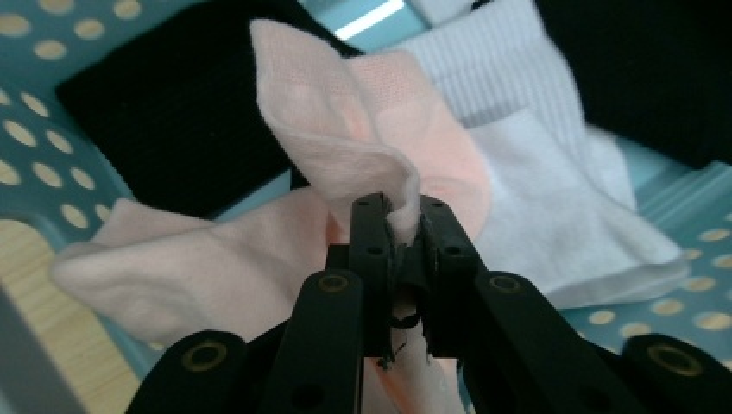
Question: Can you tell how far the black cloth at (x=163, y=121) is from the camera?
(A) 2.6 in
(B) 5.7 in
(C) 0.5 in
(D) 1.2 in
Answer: B

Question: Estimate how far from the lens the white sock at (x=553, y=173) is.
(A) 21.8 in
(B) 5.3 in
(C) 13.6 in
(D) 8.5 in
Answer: B

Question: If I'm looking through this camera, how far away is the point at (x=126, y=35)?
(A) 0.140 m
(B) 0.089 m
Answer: A

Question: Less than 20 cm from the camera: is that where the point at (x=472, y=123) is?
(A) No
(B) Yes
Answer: B

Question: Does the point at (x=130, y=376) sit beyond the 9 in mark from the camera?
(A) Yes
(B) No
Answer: B

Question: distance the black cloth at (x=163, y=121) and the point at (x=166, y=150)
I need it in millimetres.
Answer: 12 mm

